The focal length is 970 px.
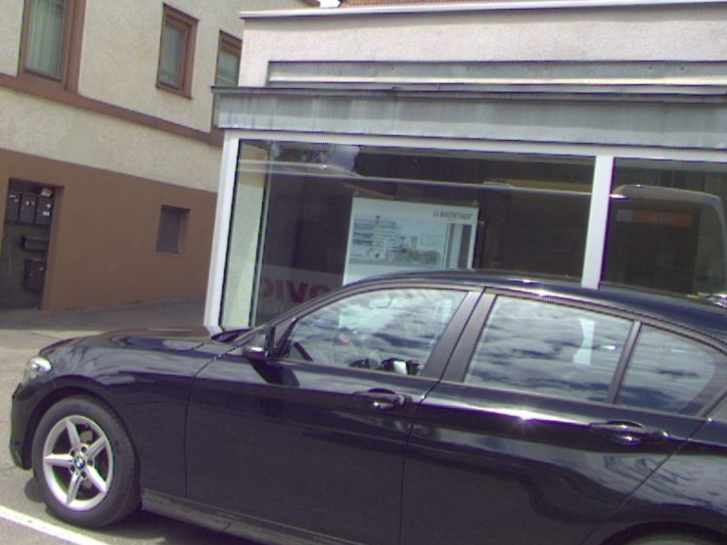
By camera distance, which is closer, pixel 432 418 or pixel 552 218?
pixel 432 418

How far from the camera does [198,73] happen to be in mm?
14541

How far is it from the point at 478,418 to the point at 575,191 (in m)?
8.76

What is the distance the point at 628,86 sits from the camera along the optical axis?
6.47 metres

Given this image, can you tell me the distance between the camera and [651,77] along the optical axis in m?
6.43

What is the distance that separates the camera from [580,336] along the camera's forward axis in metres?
4.82

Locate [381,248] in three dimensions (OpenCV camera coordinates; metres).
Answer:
(0.10, -0.17, 6.78)

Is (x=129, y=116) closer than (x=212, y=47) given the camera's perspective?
Yes

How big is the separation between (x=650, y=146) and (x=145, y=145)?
913cm

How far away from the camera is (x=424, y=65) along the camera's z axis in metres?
6.99

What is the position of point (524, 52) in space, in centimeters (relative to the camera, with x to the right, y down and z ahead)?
(106, -143, 671)

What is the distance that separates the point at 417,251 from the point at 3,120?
6.48 meters

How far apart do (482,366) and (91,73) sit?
9621 millimetres

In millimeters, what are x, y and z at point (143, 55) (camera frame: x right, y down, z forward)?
(-3111, -2959, 13282)

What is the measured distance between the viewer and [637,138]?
571cm

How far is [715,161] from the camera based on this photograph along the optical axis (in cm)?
562

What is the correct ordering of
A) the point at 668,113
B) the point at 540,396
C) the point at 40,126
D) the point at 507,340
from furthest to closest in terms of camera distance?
the point at 40,126
the point at 668,113
the point at 540,396
the point at 507,340

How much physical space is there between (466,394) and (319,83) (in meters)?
4.07

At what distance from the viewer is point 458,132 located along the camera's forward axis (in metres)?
6.13

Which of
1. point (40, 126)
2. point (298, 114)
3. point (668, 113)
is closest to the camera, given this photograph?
point (668, 113)

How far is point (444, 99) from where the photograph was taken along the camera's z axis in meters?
6.15

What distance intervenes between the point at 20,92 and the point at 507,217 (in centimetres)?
623

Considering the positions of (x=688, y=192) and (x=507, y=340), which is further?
(x=688, y=192)
